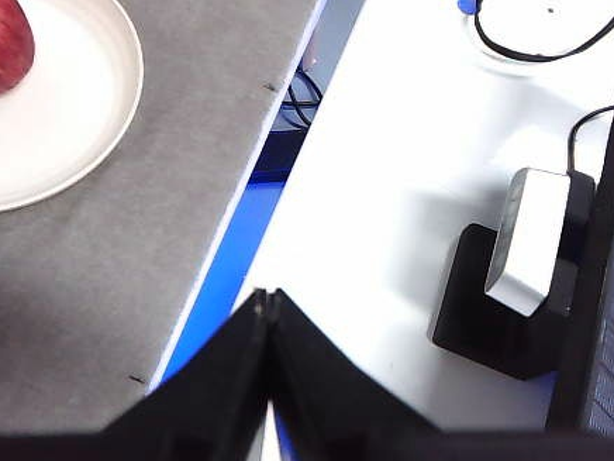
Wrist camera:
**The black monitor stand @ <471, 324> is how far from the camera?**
425mm

